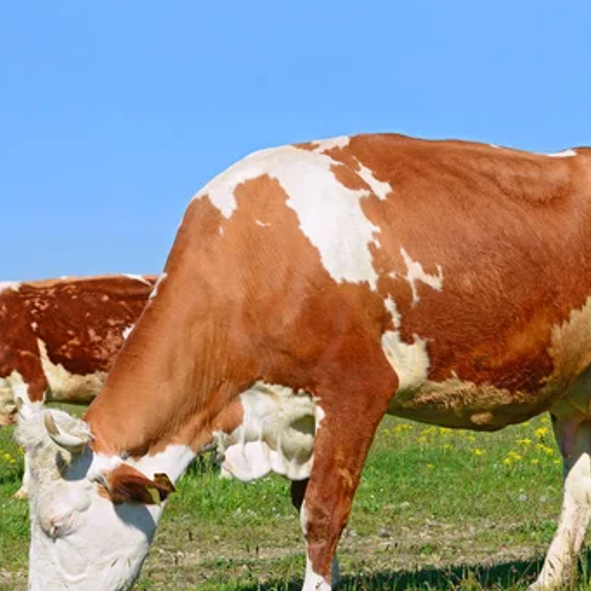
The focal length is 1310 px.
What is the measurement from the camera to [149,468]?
7.55 meters

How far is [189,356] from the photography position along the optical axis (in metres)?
7.55

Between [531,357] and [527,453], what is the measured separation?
8.84 m

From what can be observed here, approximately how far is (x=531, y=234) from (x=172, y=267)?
2.23m

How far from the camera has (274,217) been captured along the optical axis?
7.65m

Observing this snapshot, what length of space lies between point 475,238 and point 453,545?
4499 millimetres

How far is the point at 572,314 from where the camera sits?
827cm

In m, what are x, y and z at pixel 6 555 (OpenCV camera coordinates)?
(-2.61, 2.35, 11.69)

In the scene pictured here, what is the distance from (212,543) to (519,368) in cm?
503

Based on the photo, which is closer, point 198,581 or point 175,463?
point 175,463

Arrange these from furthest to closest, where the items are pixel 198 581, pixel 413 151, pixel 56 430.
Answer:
pixel 198 581 → pixel 413 151 → pixel 56 430

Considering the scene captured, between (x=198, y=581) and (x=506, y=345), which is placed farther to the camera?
(x=198, y=581)

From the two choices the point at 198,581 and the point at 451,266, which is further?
the point at 198,581

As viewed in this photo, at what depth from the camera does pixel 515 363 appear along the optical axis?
26.4 ft

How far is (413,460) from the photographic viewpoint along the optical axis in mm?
16628

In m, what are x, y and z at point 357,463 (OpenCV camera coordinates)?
(0.36, 0.96, 7.50)

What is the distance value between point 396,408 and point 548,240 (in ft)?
4.70

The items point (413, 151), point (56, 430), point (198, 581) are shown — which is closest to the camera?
point (56, 430)

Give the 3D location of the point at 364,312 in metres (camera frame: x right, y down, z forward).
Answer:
(0.40, 0.10, 7.56)

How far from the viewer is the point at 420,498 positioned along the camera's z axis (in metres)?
14.3

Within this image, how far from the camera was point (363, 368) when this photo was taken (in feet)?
24.6

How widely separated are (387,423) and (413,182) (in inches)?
623

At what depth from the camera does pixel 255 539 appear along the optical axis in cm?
1232
